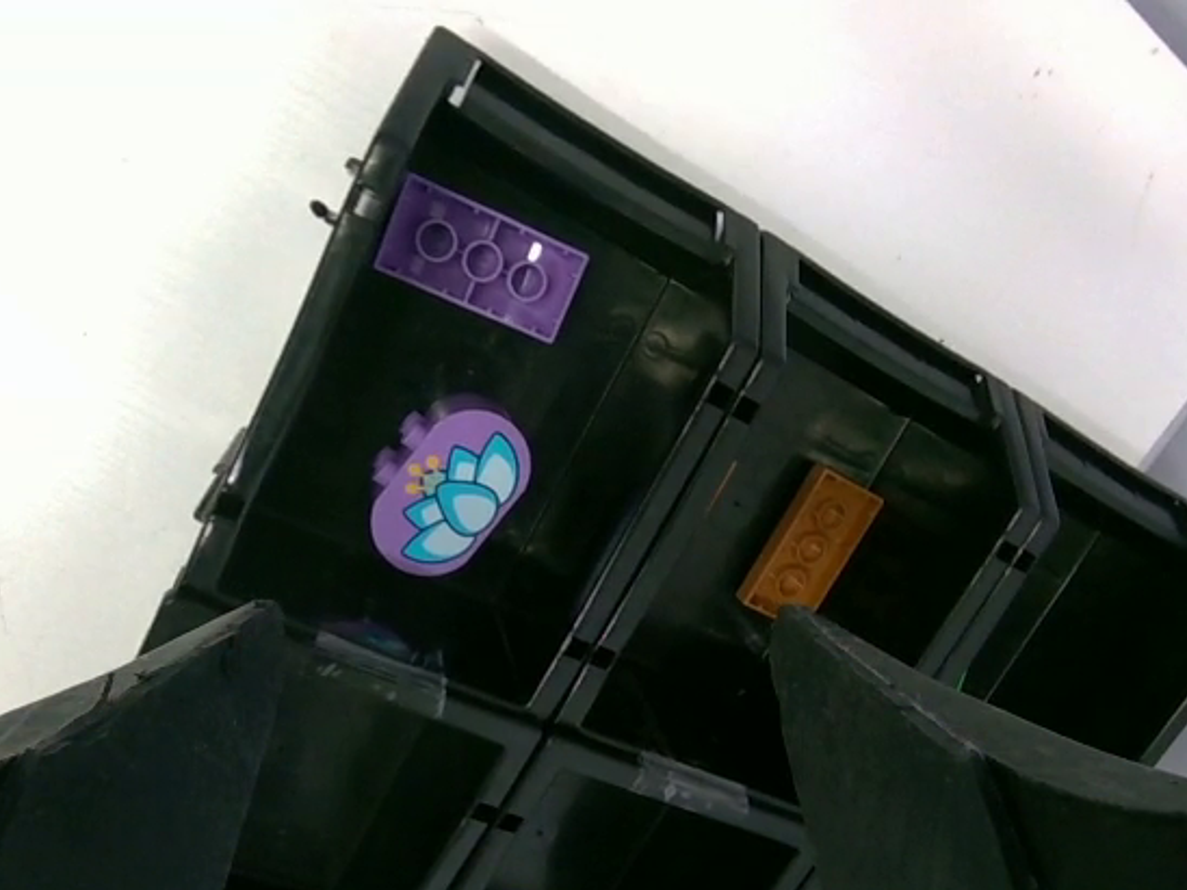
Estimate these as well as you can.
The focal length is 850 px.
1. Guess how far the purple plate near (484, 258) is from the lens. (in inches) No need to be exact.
11 in
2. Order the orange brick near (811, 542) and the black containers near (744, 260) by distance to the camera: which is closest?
The black containers
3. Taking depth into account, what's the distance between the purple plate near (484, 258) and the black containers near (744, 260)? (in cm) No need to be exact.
8 cm
